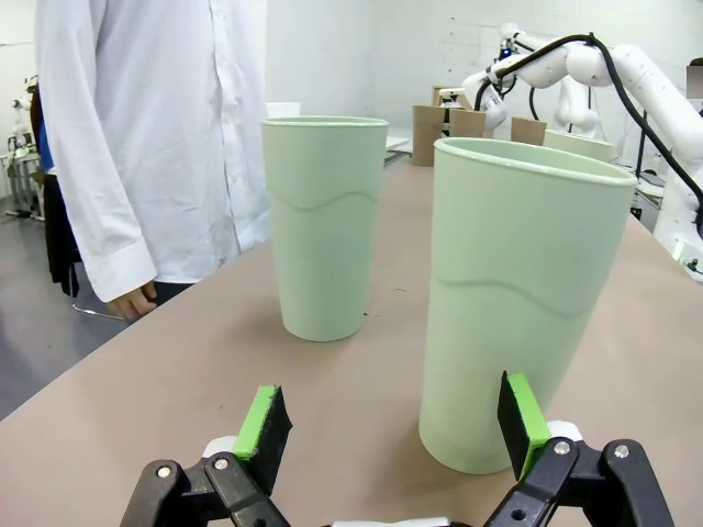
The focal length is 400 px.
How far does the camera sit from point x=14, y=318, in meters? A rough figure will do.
1.8 m
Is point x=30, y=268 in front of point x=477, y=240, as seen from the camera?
nope
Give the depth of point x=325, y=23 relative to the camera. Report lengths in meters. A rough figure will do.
2.3 m
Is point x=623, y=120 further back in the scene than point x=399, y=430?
yep
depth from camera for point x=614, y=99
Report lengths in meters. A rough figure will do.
2.6 m
